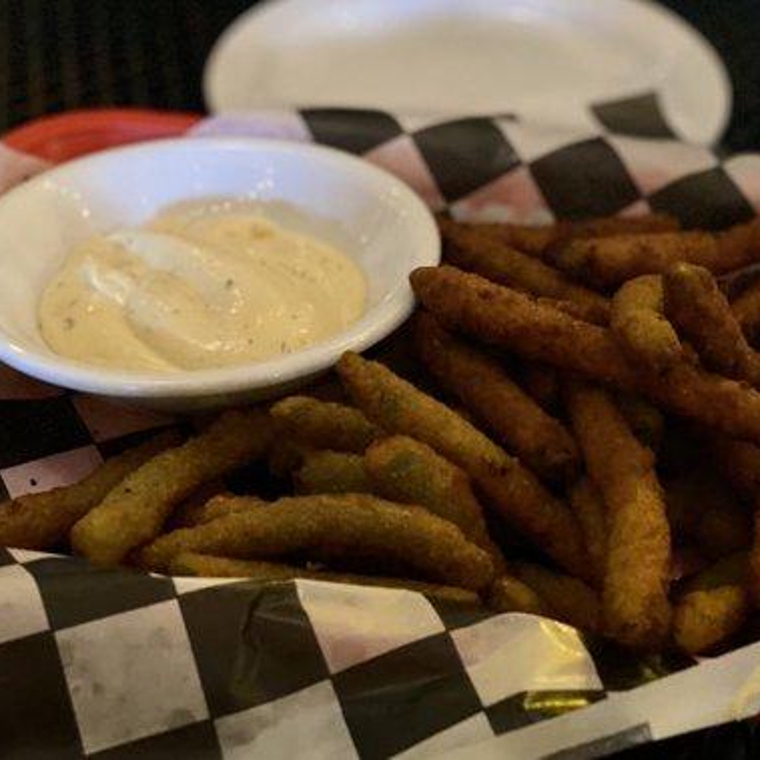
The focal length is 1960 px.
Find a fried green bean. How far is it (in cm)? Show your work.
Location: (333, 538)
Edges: (145, 546), (490, 558)
Apparent size = sqrt((490 - 145)^2 + (558 - 546)^2) = 345 px
Real size ≈ 6.1 cm
Depth = focal length * real size / apparent size = 1960 * 6.1 / 345 = 34.7 cm
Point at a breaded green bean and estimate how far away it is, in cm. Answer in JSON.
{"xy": [664, 392], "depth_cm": 35.9}
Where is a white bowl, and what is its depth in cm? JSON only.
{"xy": [141, 195], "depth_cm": 45.6}
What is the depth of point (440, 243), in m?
0.427
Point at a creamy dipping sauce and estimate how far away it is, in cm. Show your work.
Location: (197, 295)
Edges: (41, 307), (361, 279)
Apparent size = sqrt((361 - 41)^2 + (307 - 279)^2) = 321 px
Real size ≈ 6.8 cm
Depth = focal length * real size / apparent size = 1960 * 6.8 / 321 = 41.5 cm
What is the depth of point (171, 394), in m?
0.380
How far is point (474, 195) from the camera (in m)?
0.462
